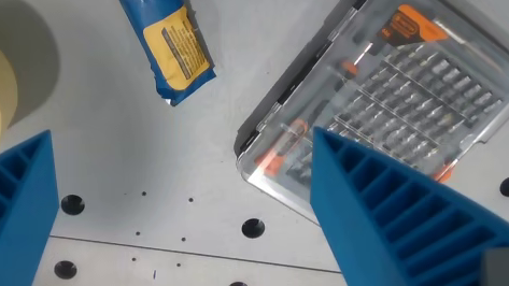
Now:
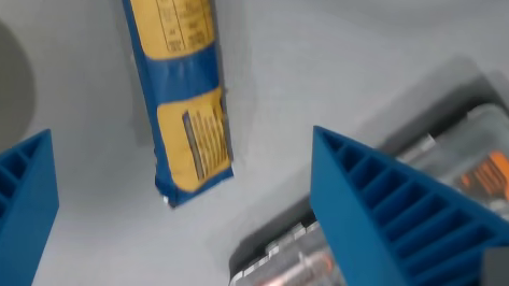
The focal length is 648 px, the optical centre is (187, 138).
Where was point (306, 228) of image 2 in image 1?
[281, 104]
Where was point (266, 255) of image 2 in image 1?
[257, 133]
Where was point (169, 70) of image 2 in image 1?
[143, 0]
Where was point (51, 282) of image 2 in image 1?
[104, 196]
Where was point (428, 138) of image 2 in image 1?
[353, 10]
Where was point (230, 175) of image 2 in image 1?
[214, 76]
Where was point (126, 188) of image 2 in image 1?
[141, 107]
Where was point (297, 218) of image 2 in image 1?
[275, 99]
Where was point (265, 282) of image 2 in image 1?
[262, 155]
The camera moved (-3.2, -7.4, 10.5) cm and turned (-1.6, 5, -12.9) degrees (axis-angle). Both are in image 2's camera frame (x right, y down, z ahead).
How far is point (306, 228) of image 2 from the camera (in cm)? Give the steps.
Same point in image 1: (281, 104)
Lens distortion: small
With the camera's turn undone = (281, 104) rotated by (1.6, -5, 12.9) degrees = (232, 102)
Shift in y = 102 - 228 = -126 px
Pixels from centre = 102 - 138 = -36 px
Depth = (focal length * move down - pixels from centre * move ahead) / shift = (648 * (-7.4) - (-36) * 10.5) / (-126) = (-4795.2 - (-378)) / (-126) = -4417.2 / (-126) = 35.1 cm
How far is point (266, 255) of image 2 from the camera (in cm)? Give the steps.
Same point in image 1: (257, 133)
Lens distortion: small
With the camera's turn undone = (257, 133) rotated by (1.6, -5, 12.9) degrees = (202, 124)
Shift in y = 124 - 255 = -131 px
Pixels from centre = 124 - 138 = -14 px
Depth = (focal length * move down - pixels from centre * move ahead) / shift = (648 * (-7.4) - (-14) * 10.5) / (-131) = (-4795.2 - (-147)) / (-131) = -4648.2 / (-131) = 35.5 cm
